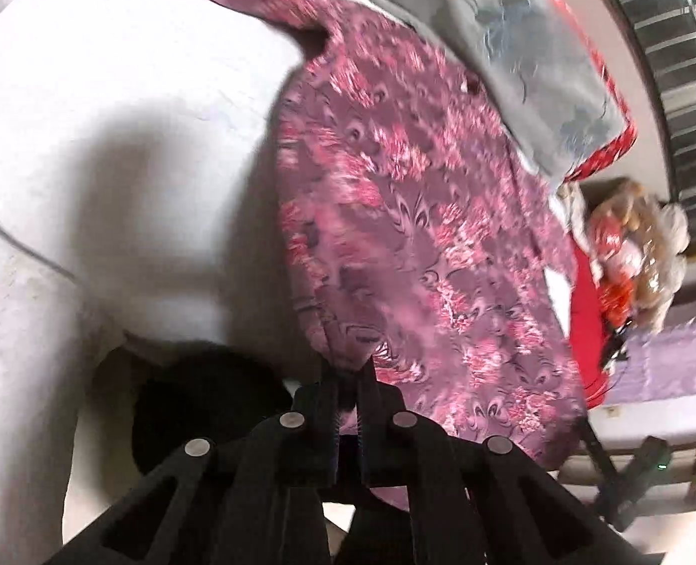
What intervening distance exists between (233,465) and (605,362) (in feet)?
4.004

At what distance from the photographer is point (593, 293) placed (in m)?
0.782

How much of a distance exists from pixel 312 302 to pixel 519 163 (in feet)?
1.641

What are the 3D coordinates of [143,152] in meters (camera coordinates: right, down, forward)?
(-0.133, -0.084, 0.154)

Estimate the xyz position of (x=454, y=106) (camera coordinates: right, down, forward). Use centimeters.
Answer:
(14.1, -23.3, 34.2)

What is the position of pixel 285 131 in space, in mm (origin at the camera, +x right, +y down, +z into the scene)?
(-40, -97, 178)

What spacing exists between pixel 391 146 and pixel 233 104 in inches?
5.23

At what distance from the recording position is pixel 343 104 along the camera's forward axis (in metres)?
0.209

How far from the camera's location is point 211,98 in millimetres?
174

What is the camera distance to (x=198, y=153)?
0.175 metres

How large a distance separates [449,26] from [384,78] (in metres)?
0.259

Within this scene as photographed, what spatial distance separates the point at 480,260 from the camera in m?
0.297

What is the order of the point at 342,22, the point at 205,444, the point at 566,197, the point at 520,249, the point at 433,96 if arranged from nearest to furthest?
the point at 205,444 < the point at 342,22 < the point at 433,96 < the point at 520,249 < the point at 566,197

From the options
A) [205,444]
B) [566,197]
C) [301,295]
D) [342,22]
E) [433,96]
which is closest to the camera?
[205,444]

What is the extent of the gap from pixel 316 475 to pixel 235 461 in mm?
22

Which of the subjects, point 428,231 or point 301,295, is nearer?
point 301,295

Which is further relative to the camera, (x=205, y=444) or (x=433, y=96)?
(x=433, y=96)

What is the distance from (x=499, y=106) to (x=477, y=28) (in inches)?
6.22

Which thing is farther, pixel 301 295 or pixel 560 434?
pixel 560 434

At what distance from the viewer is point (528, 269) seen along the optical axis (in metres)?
0.396

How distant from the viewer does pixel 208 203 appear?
178mm

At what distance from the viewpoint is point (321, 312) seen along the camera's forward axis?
0.135m

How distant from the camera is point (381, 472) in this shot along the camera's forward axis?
0.065m
